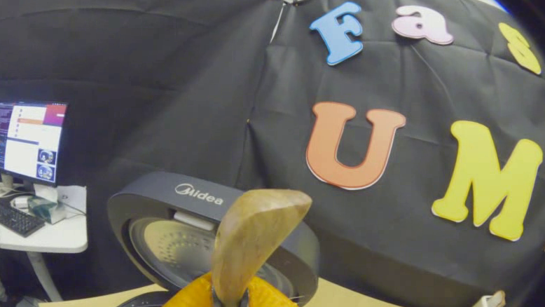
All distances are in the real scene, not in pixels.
Query: Give me the direct distance from the spot at pixel 129,139 to the spot at pixel 121,137. Tell me briefly.
Result: Around 4.7 centimetres.
Query: What's the depth of the spot at pixel 171,49 in this frame? Tell me briefly.
Result: Depth: 89.7 centimetres.
Query: Which is the more faraway one, the spot at pixel 129,139 or the spot at pixel 339,112? Answer in a sentence.
Result: It would be the spot at pixel 129,139.
Query: Report the depth value at the spot at pixel 231,61. Tell me briefly.
Result: Close to 96.4 centimetres.
Query: Give the depth of the spot at pixel 121,137 relative to the camera. Answer in a sentence.
Result: I'd estimate 92.4 centimetres.
Query: Estimate the distance from the camera to the spot at pixel 91,174. Tell me briefly.
Result: Somewhere near 86.1 centimetres.
Query: From the viewpoint of this shot, is the spot at pixel 168,160 under 50 centimetres away?
Result: No.
Query: Any idea how far the spot at pixel 171,49 is from the spot at pixel 168,160? Answer in a sentence.
Result: They're about 60.2 centimetres apart.
